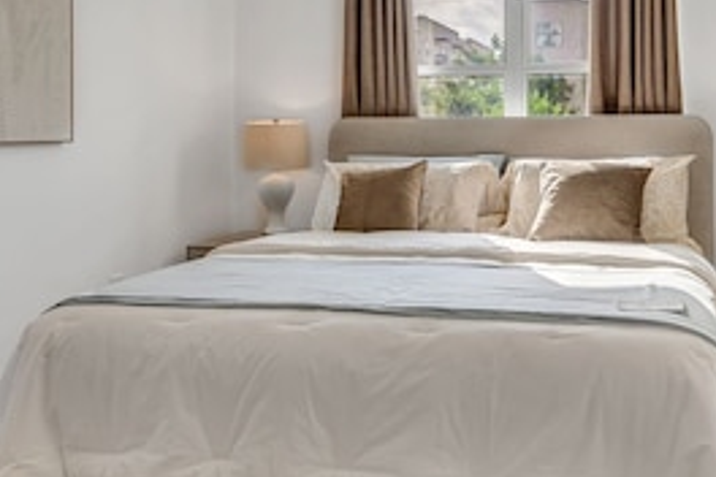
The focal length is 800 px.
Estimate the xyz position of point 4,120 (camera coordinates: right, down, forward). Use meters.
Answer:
(-1.27, -0.46, 3.27)

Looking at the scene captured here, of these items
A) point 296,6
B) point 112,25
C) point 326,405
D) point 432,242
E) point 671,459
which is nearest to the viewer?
point 671,459

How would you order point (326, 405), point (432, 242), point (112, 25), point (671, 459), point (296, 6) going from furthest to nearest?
point (296, 6), point (112, 25), point (432, 242), point (326, 405), point (671, 459)

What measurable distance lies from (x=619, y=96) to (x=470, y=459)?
2465mm

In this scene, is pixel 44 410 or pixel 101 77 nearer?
pixel 44 410

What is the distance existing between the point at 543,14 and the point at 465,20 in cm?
44

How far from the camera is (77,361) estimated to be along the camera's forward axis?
2.28m

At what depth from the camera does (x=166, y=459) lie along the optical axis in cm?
218

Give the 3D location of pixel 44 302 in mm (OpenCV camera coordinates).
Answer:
(-1208, 226, 3596)

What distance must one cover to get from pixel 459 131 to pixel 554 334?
2.36 m

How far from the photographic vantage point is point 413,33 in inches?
167

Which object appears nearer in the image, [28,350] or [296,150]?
[28,350]

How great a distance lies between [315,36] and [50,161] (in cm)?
159

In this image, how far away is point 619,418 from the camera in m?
1.75

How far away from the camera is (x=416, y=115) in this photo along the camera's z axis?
14.1 ft

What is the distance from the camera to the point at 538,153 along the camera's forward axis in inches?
154

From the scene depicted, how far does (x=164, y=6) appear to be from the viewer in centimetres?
415

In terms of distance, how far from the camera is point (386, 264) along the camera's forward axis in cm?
276

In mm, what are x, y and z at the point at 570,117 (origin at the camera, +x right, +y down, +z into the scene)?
(1070, -603, 3875)

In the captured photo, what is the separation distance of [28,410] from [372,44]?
8.53ft

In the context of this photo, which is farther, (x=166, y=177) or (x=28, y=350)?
(x=166, y=177)

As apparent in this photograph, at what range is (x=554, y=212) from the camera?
10.7 ft

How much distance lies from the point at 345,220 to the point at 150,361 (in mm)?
1602
